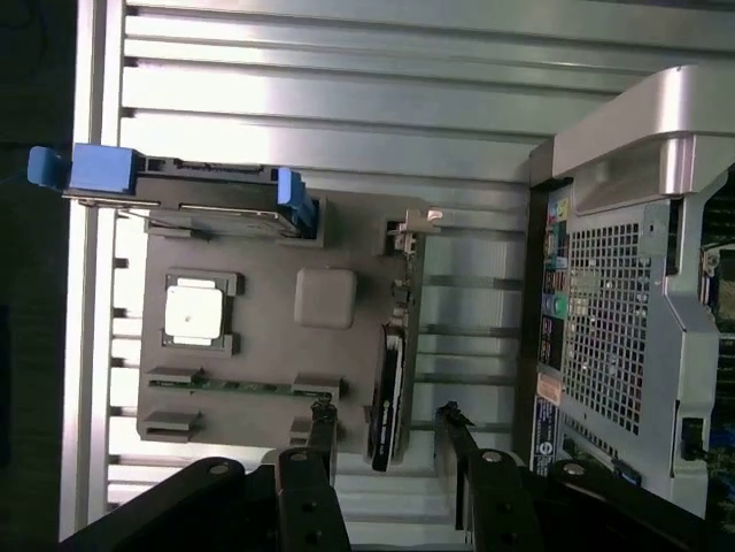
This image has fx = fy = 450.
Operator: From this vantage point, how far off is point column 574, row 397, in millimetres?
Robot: 295 millimetres
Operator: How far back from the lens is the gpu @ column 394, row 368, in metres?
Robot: 0.287 metres
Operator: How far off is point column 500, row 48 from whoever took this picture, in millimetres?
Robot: 365 millimetres
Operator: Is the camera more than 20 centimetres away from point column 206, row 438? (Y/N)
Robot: Y
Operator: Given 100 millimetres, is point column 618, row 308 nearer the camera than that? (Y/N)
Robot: N
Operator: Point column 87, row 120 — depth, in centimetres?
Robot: 35.5 centimetres
